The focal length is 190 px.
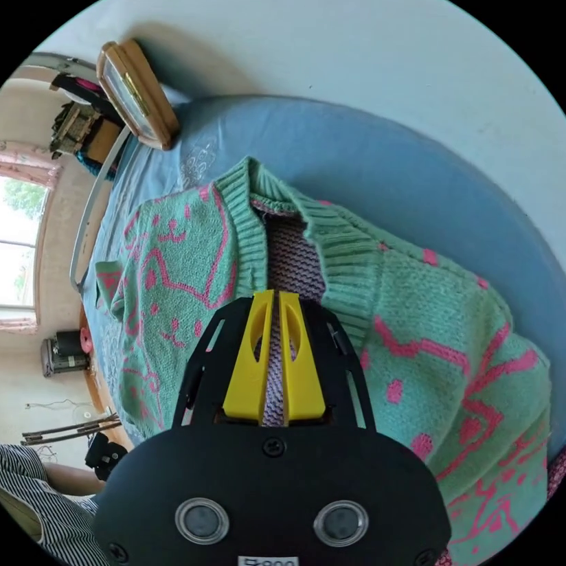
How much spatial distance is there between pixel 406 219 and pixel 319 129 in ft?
0.65

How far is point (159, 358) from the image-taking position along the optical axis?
0.983 ft

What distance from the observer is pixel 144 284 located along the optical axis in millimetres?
314

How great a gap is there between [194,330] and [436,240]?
0.34m

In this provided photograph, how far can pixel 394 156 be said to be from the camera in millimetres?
201

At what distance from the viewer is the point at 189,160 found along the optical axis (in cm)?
38.9

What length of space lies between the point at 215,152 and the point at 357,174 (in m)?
0.31

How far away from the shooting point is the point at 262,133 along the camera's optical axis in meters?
0.30

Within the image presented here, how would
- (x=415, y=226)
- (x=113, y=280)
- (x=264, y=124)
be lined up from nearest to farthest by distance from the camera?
(x=415, y=226), (x=264, y=124), (x=113, y=280)

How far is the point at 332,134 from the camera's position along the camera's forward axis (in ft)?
0.79

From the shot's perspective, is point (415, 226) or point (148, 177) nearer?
point (415, 226)

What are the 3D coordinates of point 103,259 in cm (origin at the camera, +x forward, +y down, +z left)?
(61.9, -11.9, 78.2)

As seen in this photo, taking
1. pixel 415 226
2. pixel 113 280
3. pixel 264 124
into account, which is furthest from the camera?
pixel 113 280

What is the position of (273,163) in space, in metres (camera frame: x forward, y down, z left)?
(0.279, -0.193, 0.013)

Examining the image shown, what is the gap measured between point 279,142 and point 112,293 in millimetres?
610

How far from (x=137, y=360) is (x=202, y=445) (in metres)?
0.45

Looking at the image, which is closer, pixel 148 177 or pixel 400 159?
pixel 400 159

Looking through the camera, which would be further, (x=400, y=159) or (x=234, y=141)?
(x=234, y=141)

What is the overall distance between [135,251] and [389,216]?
461 mm

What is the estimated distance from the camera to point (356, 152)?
22.4 cm

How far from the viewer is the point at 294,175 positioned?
260mm

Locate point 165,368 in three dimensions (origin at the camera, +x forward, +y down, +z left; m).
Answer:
(0.292, 0.154, 0.216)

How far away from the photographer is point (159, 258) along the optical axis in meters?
0.31
